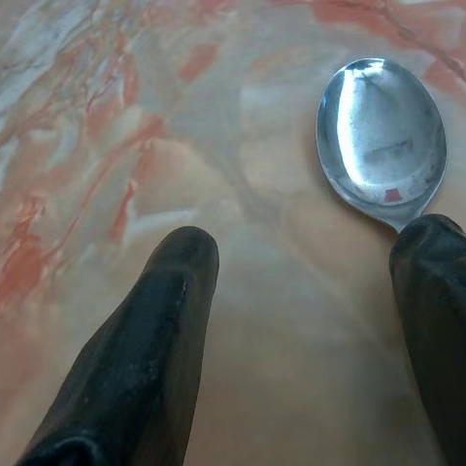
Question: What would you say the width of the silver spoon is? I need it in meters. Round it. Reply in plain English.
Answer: Looks like 0.05 m.

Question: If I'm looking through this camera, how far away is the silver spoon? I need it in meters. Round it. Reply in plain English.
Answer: The depth is 0.14 m.

